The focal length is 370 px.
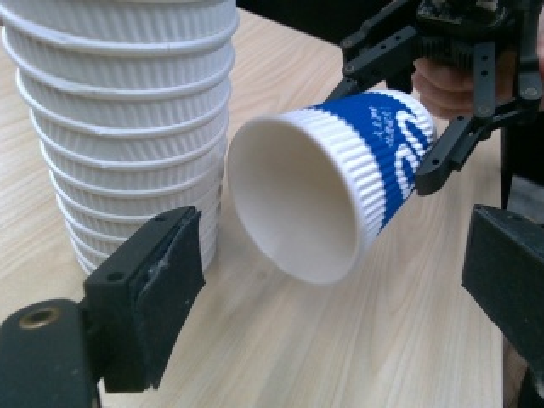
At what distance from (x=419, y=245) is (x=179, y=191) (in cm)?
18.9

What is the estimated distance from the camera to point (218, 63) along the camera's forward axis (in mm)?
134

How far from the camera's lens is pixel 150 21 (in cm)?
10.6

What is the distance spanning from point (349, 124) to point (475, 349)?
165 millimetres

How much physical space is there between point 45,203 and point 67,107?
0.451 feet

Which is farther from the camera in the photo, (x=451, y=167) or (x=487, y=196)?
(x=487, y=196)

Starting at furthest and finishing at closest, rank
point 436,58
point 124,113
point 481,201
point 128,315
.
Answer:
point 481,201
point 436,58
point 124,113
point 128,315

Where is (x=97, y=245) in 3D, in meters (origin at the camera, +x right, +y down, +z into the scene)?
(-0.080, 0.019, 0.175)

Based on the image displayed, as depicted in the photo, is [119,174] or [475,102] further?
[475,102]

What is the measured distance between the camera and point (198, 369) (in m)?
0.180

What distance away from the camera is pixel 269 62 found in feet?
1.458

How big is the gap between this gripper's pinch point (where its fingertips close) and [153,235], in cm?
5.2

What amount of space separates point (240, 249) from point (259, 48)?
32.2 centimetres

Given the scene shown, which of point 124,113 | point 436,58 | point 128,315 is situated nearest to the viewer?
point 128,315

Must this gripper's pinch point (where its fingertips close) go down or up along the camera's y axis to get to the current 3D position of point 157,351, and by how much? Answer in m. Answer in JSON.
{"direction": "down", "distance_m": 0.023}

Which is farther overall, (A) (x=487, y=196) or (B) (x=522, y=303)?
(A) (x=487, y=196)

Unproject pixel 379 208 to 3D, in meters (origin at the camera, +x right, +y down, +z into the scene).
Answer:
(0.042, 0.002, 0.141)

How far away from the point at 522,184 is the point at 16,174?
164.2 cm

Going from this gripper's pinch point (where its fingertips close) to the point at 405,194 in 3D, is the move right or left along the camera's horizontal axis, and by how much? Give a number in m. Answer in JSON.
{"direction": "right", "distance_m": 0.042}

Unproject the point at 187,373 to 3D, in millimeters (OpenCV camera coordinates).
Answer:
(-40, 81, 178)

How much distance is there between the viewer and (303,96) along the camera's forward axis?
15.69 inches

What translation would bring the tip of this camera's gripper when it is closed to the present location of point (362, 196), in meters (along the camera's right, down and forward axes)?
(0.015, -0.009, 0.019)

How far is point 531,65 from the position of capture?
0.546 ft

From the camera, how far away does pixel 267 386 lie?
179mm

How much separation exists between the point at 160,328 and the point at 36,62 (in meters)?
0.094

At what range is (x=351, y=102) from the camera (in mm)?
162

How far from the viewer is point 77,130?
5.02 inches
